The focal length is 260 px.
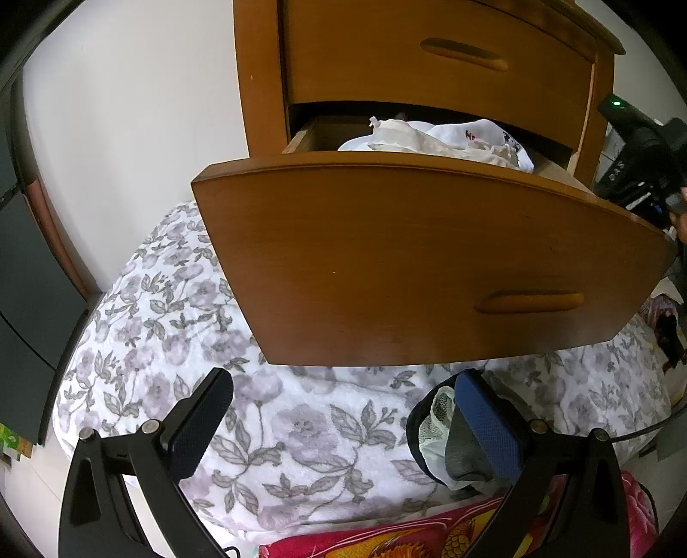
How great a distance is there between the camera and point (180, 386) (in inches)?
11.54

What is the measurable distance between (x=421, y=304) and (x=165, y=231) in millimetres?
678

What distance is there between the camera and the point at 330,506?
203 millimetres

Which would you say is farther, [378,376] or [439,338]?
[378,376]

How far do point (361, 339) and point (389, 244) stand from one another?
0.07m

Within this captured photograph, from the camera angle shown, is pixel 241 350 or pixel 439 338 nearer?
pixel 439 338

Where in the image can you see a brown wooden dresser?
(430, 65)

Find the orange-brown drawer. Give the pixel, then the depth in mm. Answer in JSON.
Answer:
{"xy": [430, 258], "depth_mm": 115}

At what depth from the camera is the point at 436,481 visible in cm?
21.7

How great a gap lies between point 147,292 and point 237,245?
1.474 ft

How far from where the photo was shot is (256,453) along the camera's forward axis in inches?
9.58

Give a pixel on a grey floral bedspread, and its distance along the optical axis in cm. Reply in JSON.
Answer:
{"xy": [279, 429], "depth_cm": 26.5}

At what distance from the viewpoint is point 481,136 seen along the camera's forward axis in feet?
0.67

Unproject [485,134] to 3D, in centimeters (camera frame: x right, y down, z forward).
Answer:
(14.7, -16.6, 20.6)

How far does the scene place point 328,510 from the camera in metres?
0.20

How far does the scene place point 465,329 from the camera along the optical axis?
15.8 cm

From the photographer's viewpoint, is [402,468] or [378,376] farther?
[378,376]

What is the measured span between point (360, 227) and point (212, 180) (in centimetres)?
6.3

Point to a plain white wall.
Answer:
(129, 129)

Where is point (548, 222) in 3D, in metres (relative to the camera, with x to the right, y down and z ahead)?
(0.098, -0.034, 0.094)

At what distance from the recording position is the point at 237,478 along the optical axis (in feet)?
0.72
